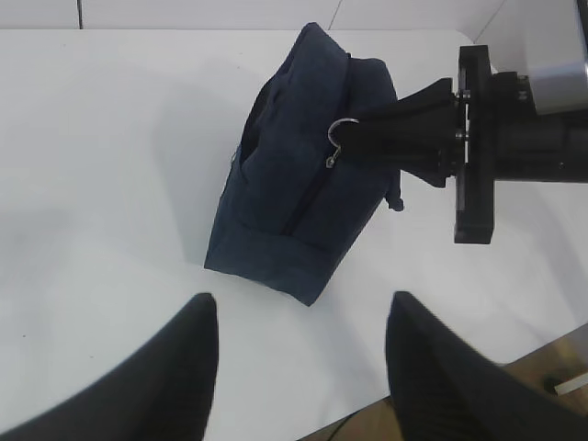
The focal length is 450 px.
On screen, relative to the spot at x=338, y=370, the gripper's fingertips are higher.
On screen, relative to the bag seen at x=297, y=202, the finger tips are lower.
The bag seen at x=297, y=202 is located 9.2 inches from the end effector's fingertips.
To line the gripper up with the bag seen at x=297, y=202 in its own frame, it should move 0.1 inches to the left and 2.0 inches down.
